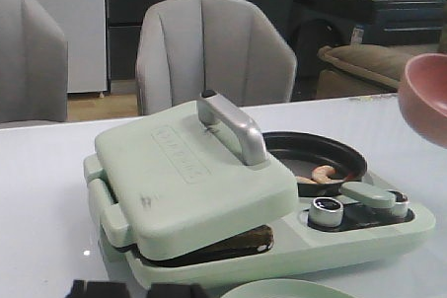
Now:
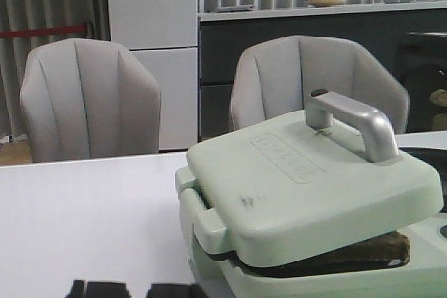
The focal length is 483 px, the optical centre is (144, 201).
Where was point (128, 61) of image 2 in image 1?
[32, 8]
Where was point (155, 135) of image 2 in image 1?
[63, 87]
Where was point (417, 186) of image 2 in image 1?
[279, 191]
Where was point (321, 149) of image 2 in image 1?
[208, 148]
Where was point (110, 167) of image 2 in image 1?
[19, 138]
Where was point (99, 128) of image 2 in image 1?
[3, 79]
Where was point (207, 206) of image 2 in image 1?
[113, 199]
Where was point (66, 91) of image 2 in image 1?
out of view
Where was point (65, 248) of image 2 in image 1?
out of view
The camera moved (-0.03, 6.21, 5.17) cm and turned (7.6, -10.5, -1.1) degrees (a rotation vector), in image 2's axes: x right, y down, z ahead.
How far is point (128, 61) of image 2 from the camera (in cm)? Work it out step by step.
Match in image 1: (32, 8)
Lens distortion: small
Without the rotation = (32, 8) rotated by (-7.6, 10.5, 1.1) degrees = (128, 82)
Disparity in y = 82 - 61 = 21 px
Pixels from centre = 82 - 201 = -119 px
Depth = (focal length * move down - pixels from centre * move ahead) / disparity = (483 * 6.21 - (-119) * 5.17) / 21 = (2999.43 - (-615.23)) / 21 = 3614.66 / 21 = 172.1 cm
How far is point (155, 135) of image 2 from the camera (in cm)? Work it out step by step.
Match in image 1: (63, 87)
Lens distortion: small
Without the rotation = (63, 87) rotated by (-7.6, 10.5, 1.1) degrees = (155, 154)
Disparity in y = 154 - 135 = 19 px
Pixels from centre = 154 - 201 = -47 px
Depth = (focal length * move down - pixels from centre * move ahead) / disparity = (483 * 6.21 - (-47) * 5.17) / 19 = (2999.43 - (-242.99)) / 19 = 3242.42 / 19 = 170.7 cm
